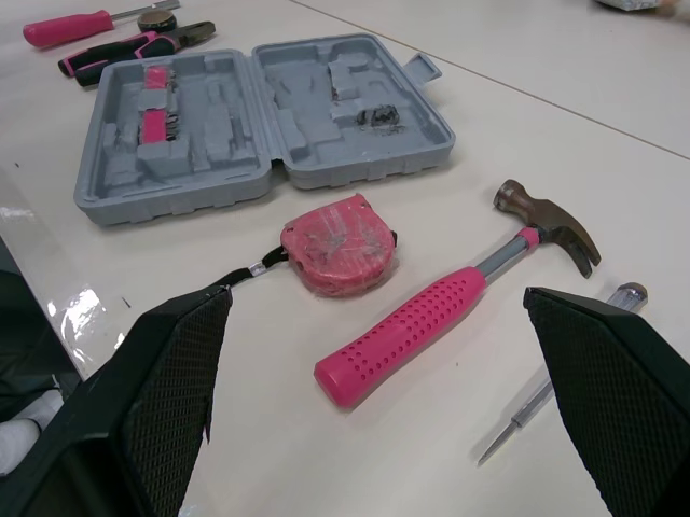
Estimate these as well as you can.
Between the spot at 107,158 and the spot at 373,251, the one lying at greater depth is the spot at 107,158.
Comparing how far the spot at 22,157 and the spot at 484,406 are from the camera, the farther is the spot at 22,157.
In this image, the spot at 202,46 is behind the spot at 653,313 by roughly 226 millimetres.
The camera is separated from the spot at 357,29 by 454 millimetres.
